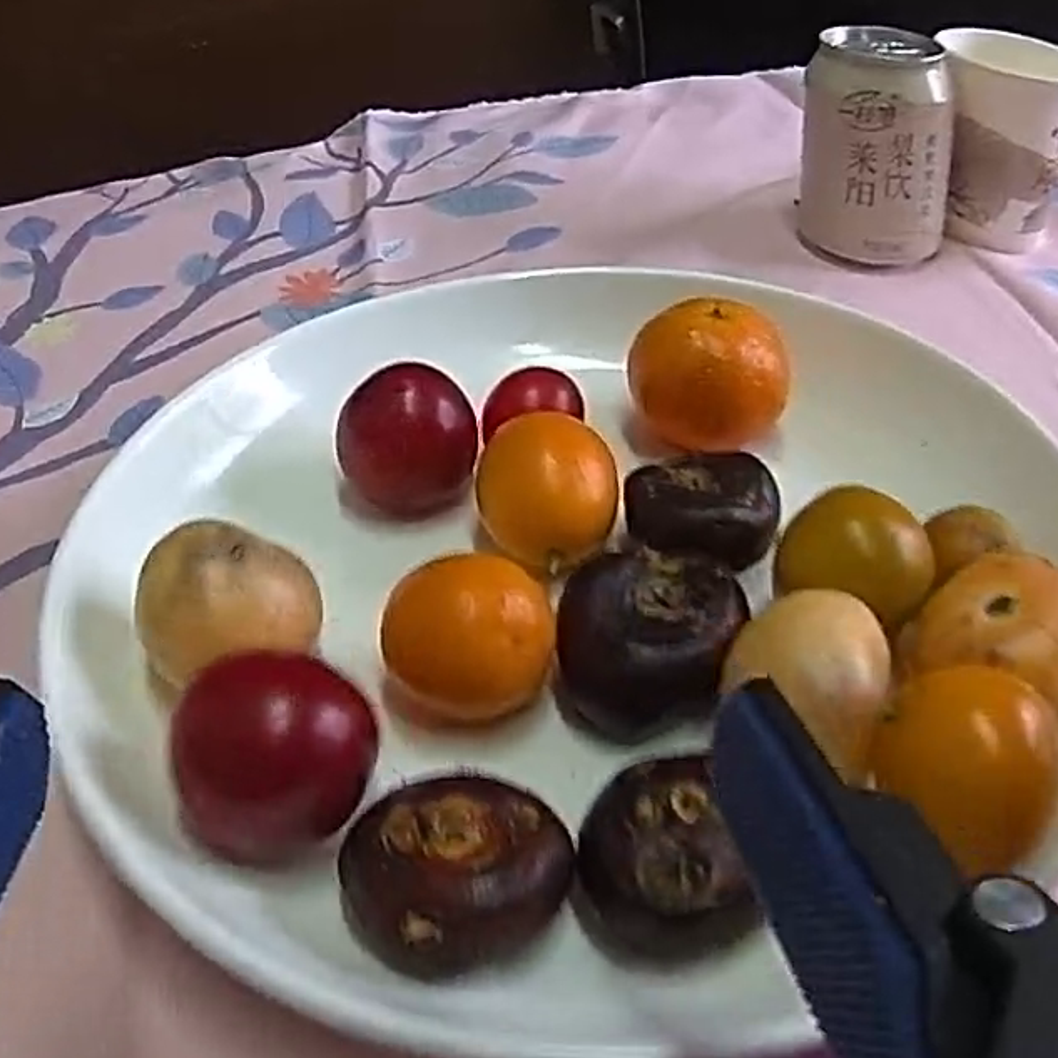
[request] Seen from the camera, does the drink can at pixel (874, 146) have to move closer or farther to get over to the red plum at pixel (273, 756)?
[reply] closer
[request] To get the white plate at pixel (946, 366) to the paper cup at pixel (1017, 137), which way does it have to go in the frame: down or up?
[reply] up
[request] In comparison with the red plum at pixel (273, 756), is the drink can at pixel (874, 146) positioned left or right in the photo?
[reply] right
[request] Which side of the image should the paper cup at pixel (1017, 137) move toward to become horizontally centred?
[reply] left
[request] Does the red plum at pixel (273, 756) have a width smaller than 7.8 cm?
[reply] yep
[request] Quick one: in the image, is the red plum at pixel (273, 756) right of the white plate at pixel (946, 366) or left of it?
[reply] left
